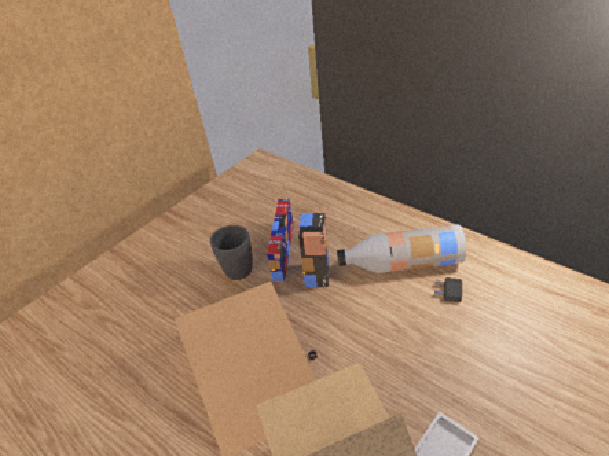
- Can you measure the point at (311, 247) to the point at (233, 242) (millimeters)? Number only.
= 174
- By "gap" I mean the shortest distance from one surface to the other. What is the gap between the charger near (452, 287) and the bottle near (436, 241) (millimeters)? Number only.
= 25
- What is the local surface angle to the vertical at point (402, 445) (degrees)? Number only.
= 51
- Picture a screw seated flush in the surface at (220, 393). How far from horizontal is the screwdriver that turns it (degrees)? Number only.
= 72
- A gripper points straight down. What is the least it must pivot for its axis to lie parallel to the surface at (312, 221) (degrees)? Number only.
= 90
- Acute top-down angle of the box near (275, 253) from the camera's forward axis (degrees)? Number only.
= 10
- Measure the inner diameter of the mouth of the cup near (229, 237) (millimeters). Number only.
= 59
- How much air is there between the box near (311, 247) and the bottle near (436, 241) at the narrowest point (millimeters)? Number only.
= 15
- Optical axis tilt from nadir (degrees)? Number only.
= 49
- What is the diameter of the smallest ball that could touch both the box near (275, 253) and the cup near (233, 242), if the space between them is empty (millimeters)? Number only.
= 33
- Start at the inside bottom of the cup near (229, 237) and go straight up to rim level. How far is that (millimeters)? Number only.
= 78
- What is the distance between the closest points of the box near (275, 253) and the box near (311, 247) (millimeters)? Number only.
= 37
